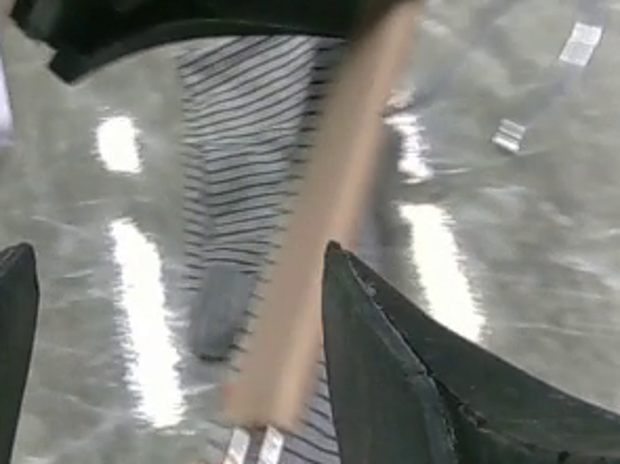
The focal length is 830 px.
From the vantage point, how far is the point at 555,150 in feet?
1.50

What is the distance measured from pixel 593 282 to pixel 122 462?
0.835 ft

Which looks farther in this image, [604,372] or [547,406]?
[604,372]

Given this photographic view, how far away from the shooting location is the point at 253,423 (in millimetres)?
214

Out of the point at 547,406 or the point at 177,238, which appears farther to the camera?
the point at 177,238

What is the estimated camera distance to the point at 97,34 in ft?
0.76

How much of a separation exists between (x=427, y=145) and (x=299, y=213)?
9.10 inches

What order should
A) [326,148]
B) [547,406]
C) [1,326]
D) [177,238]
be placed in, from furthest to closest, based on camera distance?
1. [177,238]
2. [326,148]
3. [1,326]
4. [547,406]

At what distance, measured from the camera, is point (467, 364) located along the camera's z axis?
0.315 feet

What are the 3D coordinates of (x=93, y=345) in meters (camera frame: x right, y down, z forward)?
(-0.118, 0.062, 0.447)

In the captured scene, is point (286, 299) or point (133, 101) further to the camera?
point (133, 101)

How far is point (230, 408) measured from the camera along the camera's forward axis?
0.22 m

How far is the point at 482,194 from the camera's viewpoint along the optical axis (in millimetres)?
452

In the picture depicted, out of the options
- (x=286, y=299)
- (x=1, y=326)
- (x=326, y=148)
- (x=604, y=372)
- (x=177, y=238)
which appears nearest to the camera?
(x=1, y=326)

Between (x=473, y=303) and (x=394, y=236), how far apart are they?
0.05m

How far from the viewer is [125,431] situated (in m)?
0.43

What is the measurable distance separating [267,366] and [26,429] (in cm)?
26.8

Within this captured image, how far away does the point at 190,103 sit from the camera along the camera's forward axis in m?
0.48

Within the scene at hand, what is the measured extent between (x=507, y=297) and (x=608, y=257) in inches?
2.13

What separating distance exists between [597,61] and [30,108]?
33.1 cm

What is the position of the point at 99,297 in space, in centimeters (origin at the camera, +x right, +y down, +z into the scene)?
(-11.7, 3.6, 45.4)

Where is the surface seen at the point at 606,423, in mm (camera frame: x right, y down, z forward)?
(27, 17, 81)

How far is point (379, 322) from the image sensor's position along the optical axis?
0.356ft
